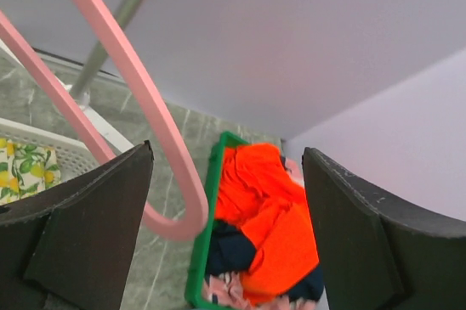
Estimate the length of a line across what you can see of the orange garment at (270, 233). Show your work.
Physical size: about 32.2 cm
Opposite edges: (238, 147), (290, 286)
Size in pixels = sqrt((290 - 238)^2 + (286 - 147)^2) = 148 px
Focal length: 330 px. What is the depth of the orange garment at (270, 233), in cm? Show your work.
Depth = focal length * physical size / size in pixels = 330 * 32.2 / 148 = 71.8 cm
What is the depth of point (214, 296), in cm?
59.2
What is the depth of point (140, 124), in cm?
70.9
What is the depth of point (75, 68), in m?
0.674
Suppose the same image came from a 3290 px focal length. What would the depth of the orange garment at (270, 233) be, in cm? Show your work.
Depth = focal length * physical size / size in pixels = 3290 * 32.2 / 148 = 715.8 cm
